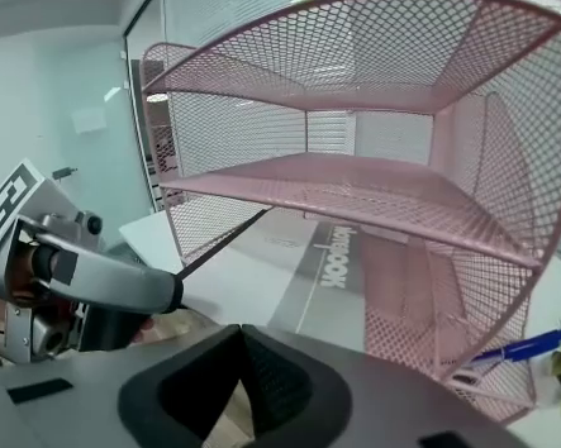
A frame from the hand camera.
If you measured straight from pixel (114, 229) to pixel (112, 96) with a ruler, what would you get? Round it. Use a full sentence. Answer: The vector from pixel (114, 229) to pixel (112, 96) has a length of 127 centimetres.
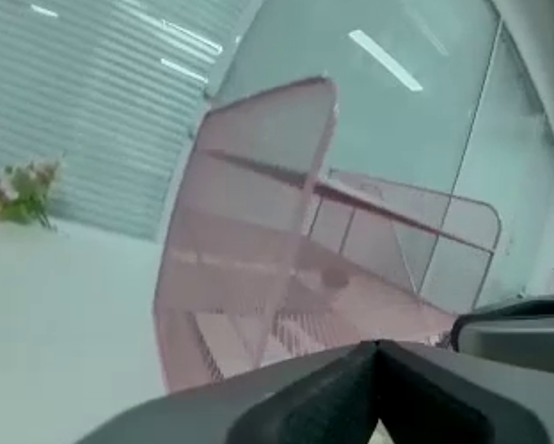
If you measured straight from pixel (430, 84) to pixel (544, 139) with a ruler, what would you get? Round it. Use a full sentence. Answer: The vector from pixel (430, 84) to pixel (544, 139) has a length of 165 centimetres.
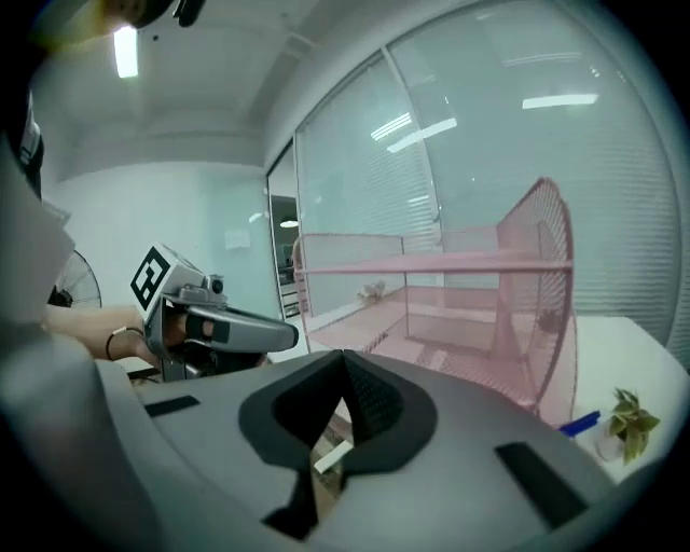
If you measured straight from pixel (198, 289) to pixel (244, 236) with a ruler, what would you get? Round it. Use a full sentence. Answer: The vector from pixel (198, 289) to pixel (244, 236) has a length of 195 centimetres.
